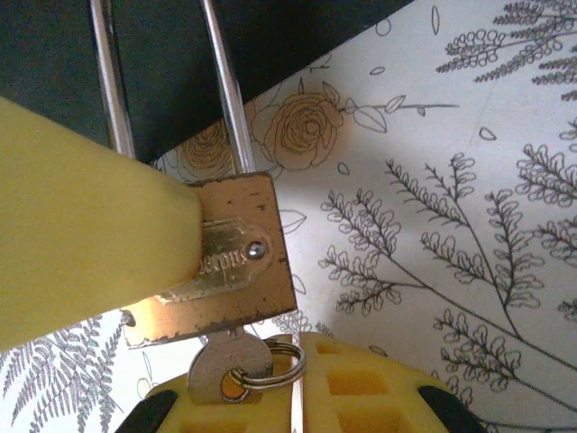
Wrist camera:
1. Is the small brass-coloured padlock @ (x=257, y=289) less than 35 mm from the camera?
No
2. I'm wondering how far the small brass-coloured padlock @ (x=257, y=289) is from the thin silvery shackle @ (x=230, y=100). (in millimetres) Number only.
34
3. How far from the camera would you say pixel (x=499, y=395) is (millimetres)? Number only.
76
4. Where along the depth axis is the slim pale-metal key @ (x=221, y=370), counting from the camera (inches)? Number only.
2.5
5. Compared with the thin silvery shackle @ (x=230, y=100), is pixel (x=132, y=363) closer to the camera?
No
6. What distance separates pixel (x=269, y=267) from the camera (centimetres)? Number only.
6.0
